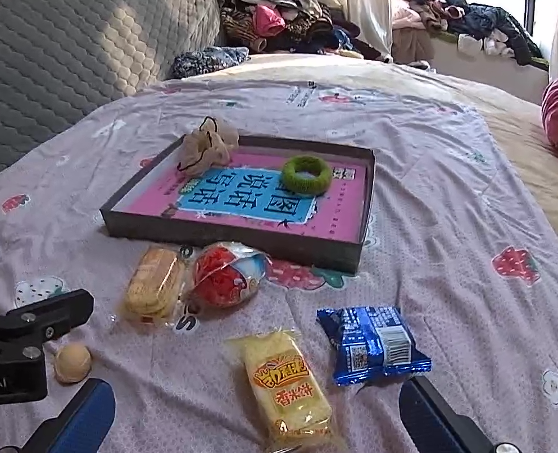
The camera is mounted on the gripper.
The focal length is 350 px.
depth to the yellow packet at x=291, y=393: 18.5 cm.
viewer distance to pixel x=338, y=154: 49.7 cm.
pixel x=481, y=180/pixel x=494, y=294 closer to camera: Pixel x=494, y=294.
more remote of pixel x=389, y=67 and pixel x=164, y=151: Pixel x=389, y=67.
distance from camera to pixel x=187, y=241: 36.0 cm.
